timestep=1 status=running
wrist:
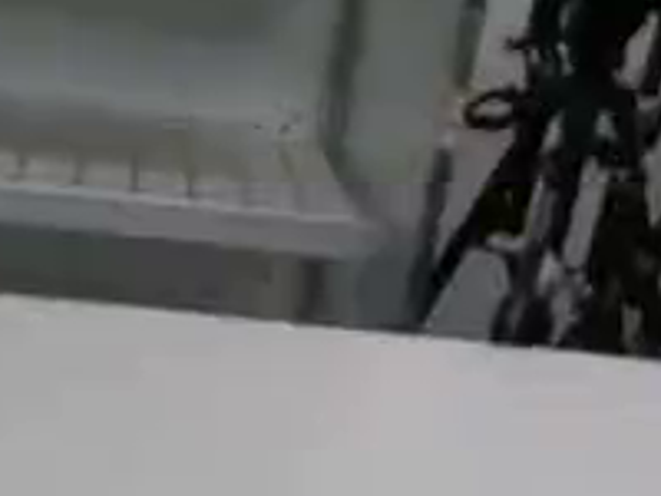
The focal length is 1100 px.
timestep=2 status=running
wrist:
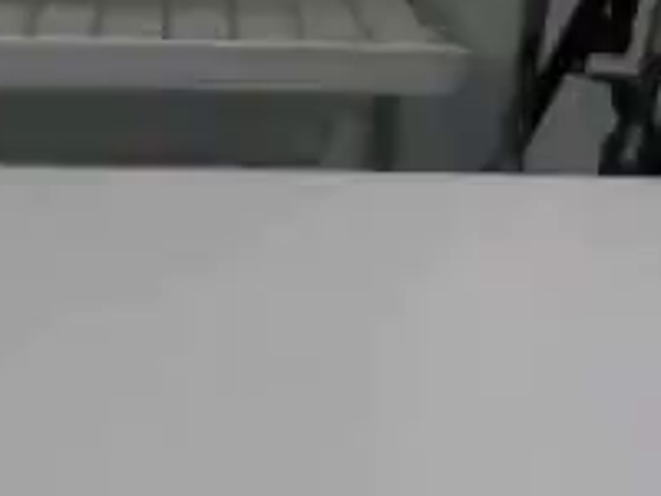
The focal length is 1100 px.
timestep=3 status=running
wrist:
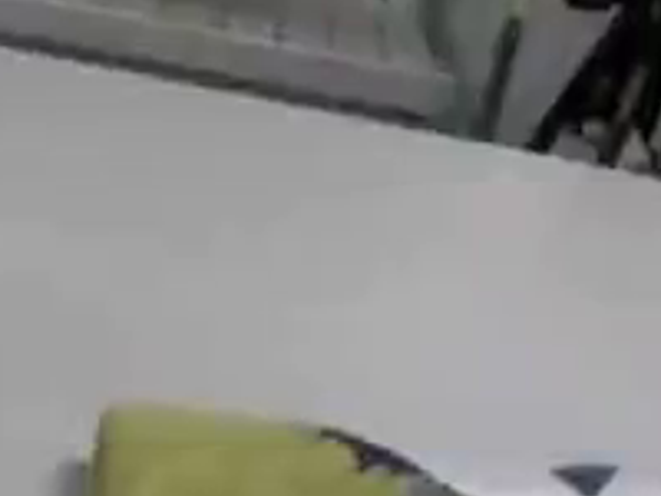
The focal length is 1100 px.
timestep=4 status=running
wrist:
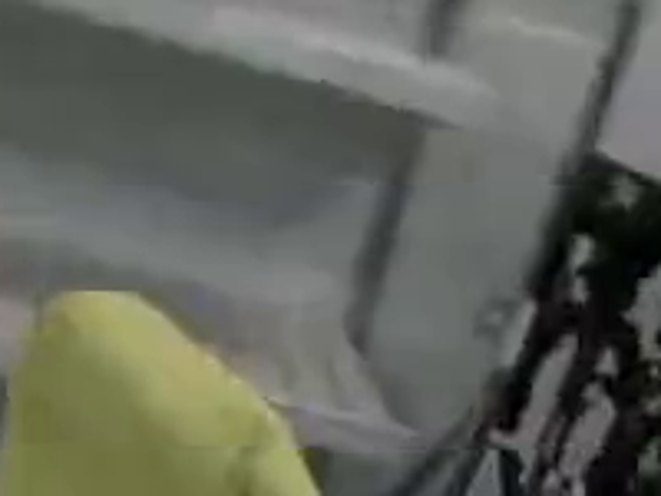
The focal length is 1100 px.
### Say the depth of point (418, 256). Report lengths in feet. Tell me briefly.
About 4.3ft from the camera.

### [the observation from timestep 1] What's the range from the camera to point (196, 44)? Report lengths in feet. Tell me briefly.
I'd say 4.6ft.

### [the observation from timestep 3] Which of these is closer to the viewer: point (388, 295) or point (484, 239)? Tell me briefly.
Should be point (388, 295).

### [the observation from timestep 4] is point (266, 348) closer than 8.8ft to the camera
yes

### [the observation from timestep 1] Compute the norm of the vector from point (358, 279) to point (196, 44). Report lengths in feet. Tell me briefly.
I'd say 1.4ft.

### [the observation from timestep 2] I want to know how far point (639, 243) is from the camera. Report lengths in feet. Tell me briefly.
Estimated at 1.4ft.

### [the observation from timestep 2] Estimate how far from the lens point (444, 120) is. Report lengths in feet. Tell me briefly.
It's about 3.2ft away.

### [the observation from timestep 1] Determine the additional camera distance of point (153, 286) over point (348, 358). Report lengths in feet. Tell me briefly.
Just about 2.8ft.

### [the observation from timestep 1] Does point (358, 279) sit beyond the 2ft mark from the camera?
yes

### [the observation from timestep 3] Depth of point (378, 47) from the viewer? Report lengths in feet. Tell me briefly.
Around 4.0ft.

